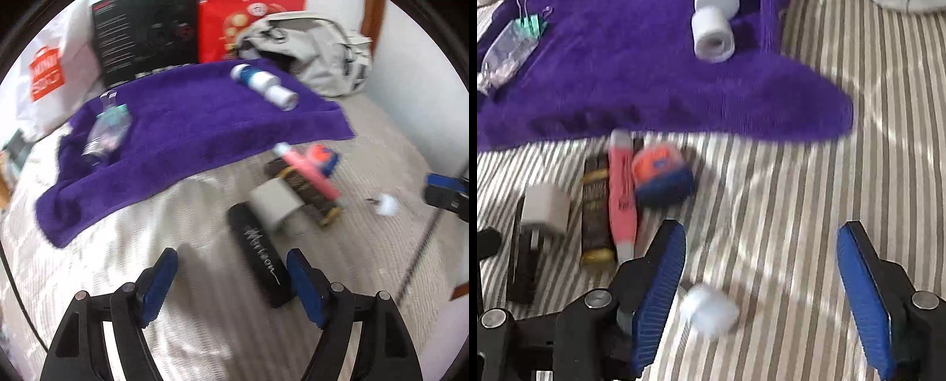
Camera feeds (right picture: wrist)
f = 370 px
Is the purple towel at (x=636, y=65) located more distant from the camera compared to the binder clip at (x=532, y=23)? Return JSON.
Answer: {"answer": false}
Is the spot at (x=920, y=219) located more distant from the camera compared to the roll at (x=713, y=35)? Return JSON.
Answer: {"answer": false}
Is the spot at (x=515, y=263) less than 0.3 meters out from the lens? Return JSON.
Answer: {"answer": true}
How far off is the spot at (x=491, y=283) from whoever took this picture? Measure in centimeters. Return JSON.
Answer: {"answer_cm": 23.4}
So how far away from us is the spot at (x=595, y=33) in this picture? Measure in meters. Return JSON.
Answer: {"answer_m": 0.316}
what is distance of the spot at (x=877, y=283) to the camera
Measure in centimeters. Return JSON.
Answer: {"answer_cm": 8.4}
